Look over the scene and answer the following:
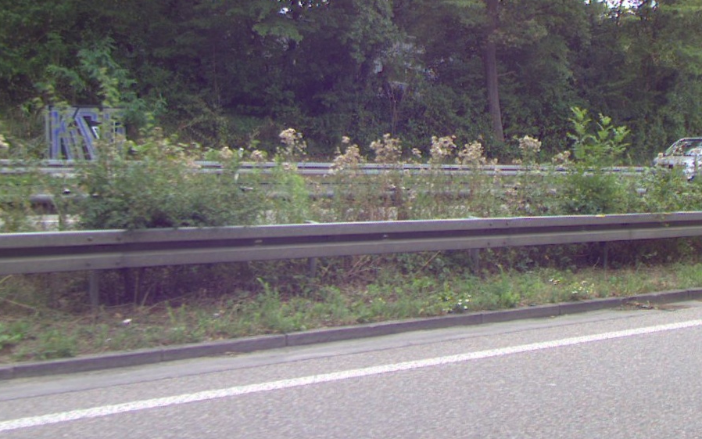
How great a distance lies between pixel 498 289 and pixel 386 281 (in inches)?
43.1

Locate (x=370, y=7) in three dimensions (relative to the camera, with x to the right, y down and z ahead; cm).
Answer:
(57, -613, 2274)

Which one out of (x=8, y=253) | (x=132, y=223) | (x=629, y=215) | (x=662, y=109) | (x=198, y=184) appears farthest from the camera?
(x=662, y=109)

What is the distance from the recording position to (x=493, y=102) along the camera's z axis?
30655 mm

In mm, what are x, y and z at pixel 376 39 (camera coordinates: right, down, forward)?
(903, -6134, 26958)

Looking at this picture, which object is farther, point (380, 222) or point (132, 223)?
point (380, 222)

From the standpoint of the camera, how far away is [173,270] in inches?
283

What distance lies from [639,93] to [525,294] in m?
29.3

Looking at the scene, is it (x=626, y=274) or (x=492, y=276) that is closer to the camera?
(x=492, y=276)

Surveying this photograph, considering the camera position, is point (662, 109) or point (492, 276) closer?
point (492, 276)

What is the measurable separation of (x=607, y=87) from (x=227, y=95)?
52.2 ft

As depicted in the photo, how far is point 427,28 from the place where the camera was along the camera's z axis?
32.7 meters

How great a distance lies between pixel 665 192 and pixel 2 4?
61.9 feet

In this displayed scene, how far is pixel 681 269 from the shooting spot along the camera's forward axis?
8969mm

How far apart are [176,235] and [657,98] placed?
32889mm

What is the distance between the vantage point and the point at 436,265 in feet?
26.2

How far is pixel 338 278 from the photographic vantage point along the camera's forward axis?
24.6ft

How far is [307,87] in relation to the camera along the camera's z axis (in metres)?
28.5

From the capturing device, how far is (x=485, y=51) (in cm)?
3037

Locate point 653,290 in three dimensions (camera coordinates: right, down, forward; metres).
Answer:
(3.34, 0.75, 8.55)

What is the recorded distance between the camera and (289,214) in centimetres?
683

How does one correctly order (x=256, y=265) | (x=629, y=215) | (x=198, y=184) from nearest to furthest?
(x=198, y=184) → (x=256, y=265) → (x=629, y=215)

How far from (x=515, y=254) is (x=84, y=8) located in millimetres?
20119
